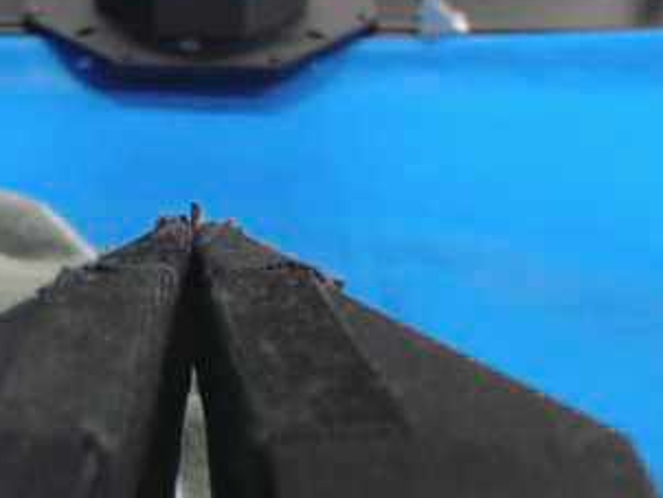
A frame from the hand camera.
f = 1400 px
Estimate how far from the lens the spot at pixel [240, 115] is. Answer in centimetres.
about 72.3 centimeters

how far away is the spot at pixel [277, 170] from the spot at pixel [240, 115]
Answer in centimetres.
about 5.7 centimeters

Straight-line distance, the spot at pixel [374, 187] to the spot at pixel [358, 25] (centimetres)?
about 15.5 centimeters

Need the closer of the spot at pixel [624, 29] and the spot at pixel [374, 187] to the camera.
the spot at pixel [374, 187]

What is the true 3D distance from the spot at pixel [602, 44] to the spot at pixel [624, 29] (centimetres)?
about 4.5 centimeters

